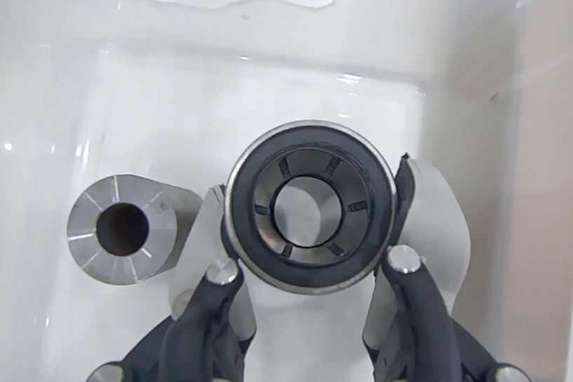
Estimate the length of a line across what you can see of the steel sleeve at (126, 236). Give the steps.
True size ~ 3.7 cm
Opposite edges: (114, 284), (143, 177)
Size in pixels = sqrt((143 - 114)**2 + (284 - 177)**2) = 111 px
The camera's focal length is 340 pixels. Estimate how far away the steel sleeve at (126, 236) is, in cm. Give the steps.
Depth = focal length * true size / size in pixels = 340 * 3.7 / 111 = 11.3 cm
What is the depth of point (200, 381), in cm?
6.2
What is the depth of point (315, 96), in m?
0.174
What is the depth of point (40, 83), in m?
0.147
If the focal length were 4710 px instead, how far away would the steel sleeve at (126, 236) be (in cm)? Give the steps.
Depth = focal length * true size / size in pixels = 4710 * 3.7 / 111 = 157.0 cm
